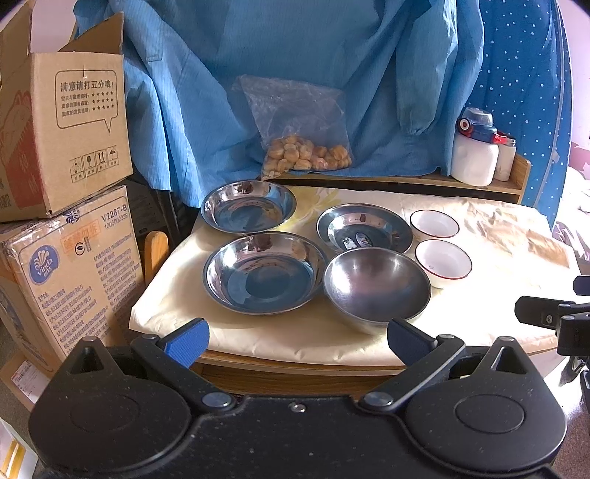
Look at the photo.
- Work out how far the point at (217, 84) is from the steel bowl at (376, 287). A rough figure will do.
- Around 426 mm
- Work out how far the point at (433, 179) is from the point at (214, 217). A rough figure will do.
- Around 429 mm
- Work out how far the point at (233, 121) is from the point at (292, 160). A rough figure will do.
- Around 142 mm
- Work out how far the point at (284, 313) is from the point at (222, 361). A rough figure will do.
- Around 90 mm
